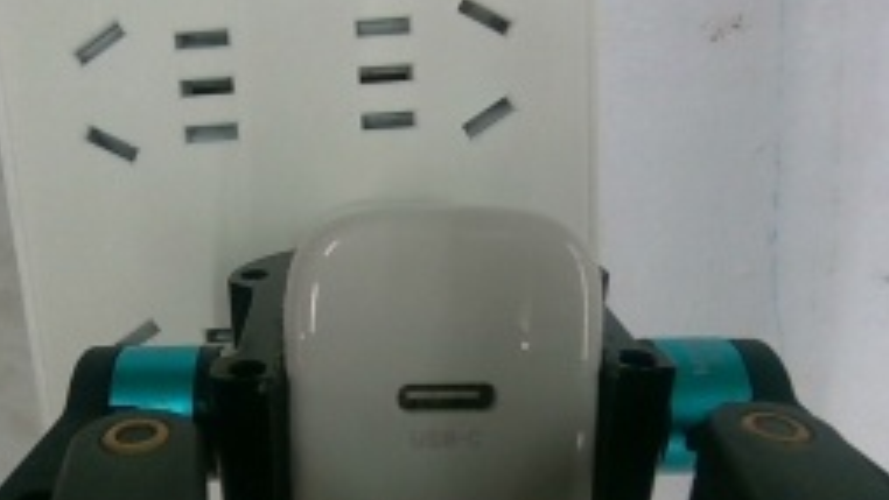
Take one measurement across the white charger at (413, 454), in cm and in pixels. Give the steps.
Physical size ≈ 3.4 cm
Edges: (292, 454), (589, 454)
Size in pixels = 589 - 292 = 297 px
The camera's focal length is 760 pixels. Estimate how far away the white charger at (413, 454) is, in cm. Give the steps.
Depth = focal length · physical size / size in pixels = 760 · 3.4 / 297 = 8.7 cm
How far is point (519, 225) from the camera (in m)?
0.083
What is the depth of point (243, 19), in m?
0.105
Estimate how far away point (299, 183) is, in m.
0.110
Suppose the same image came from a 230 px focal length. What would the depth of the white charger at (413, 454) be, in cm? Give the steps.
Depth = focal length · physical size / size in pixels = 230 · 3.4 / 297 = 2.6 cm
